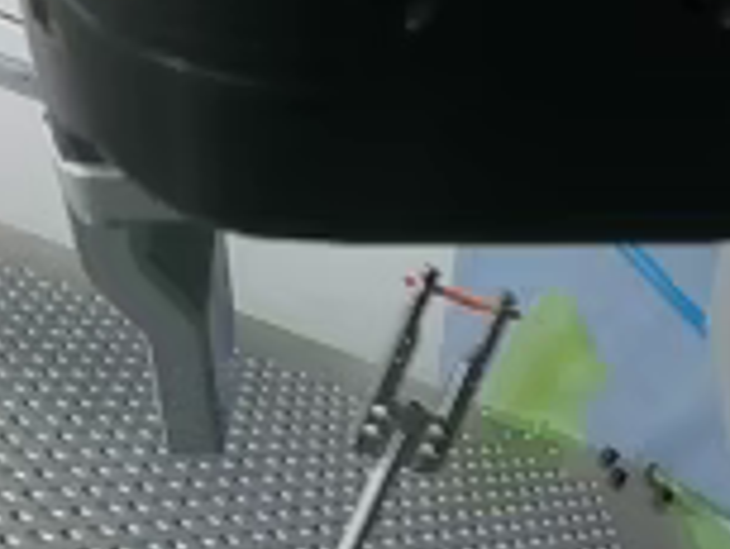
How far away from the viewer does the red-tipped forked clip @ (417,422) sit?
Estimated at 0.455 m.
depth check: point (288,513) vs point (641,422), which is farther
Point (641,422).
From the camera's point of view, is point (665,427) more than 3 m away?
No.
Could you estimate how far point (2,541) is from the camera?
0.527 m.
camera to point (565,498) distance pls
Depth: 0.783 m.
